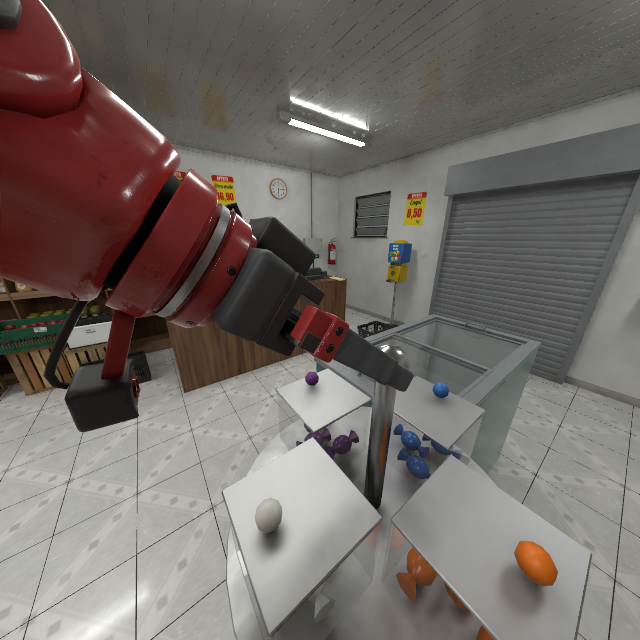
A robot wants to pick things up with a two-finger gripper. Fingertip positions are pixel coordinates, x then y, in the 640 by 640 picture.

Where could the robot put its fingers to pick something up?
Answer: [[496, 538], [573, 608]]

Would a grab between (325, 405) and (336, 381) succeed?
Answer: No

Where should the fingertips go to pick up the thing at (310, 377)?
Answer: [[304, 377], [323, 388]]

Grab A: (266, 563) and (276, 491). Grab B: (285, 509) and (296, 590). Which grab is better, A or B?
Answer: A

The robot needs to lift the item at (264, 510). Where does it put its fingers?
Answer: [[243, 532], [293, 514]]

